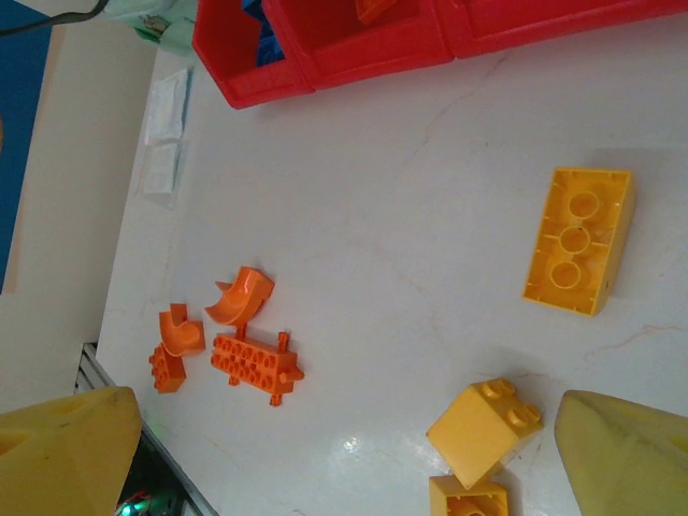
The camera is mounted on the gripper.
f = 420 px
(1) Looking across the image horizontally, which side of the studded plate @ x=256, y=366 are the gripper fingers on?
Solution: right
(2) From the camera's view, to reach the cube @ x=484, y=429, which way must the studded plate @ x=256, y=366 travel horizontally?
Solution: right
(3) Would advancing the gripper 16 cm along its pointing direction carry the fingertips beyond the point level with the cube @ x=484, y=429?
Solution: yep
